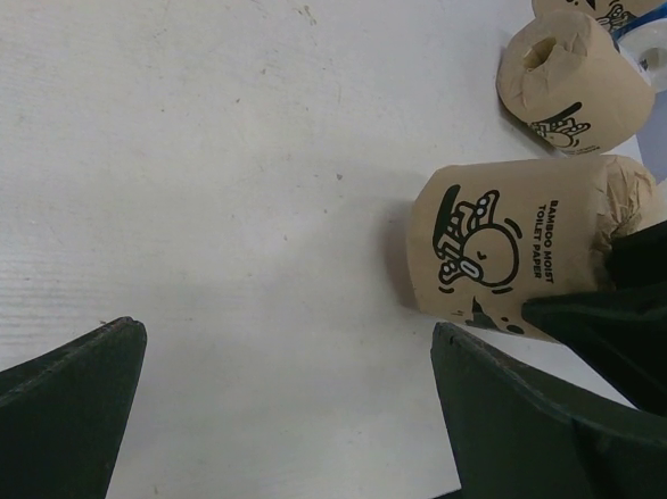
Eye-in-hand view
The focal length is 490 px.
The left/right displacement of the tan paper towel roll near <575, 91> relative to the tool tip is 0.246m to the right.
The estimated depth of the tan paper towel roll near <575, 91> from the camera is 0.436m.
